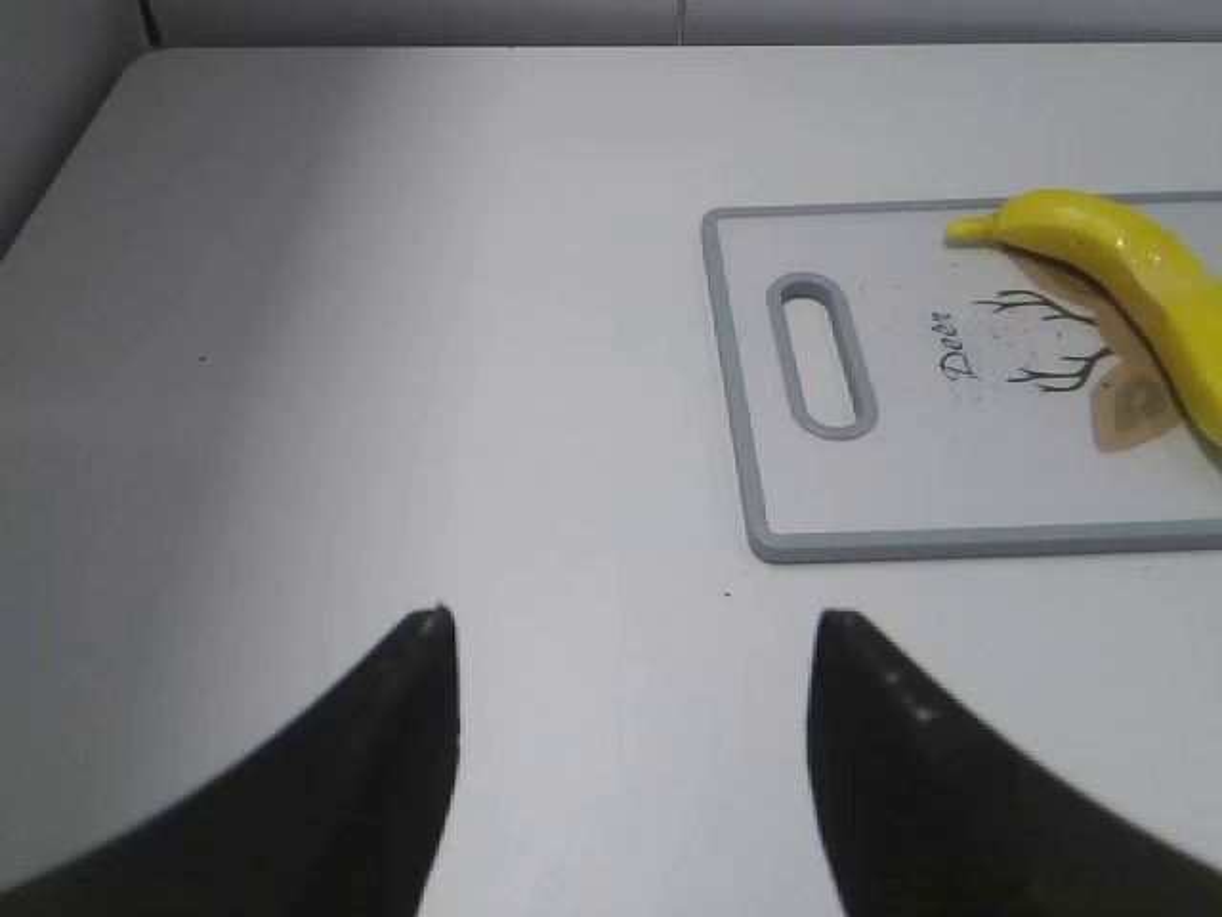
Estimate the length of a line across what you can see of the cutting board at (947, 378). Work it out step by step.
Real span ≈ 20.5 cm
Edge pixels: (727, 386), (1160, 372)
Apparent span = sqrt((1160 - 727)^2 + (386 - 372)^2) = 433 px
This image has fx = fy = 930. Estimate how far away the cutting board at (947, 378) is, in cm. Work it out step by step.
Depth = focal length * real span / apparent span = 930 * 20.5 / 433 = 44.0 cm
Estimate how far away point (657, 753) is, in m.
0.342
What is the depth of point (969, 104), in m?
0.605
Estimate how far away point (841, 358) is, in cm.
46.3
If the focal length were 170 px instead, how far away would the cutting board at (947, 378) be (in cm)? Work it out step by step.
Depth = focal length * real span / apparent span = 170 * 20.5 / 433 = 8.0 cm
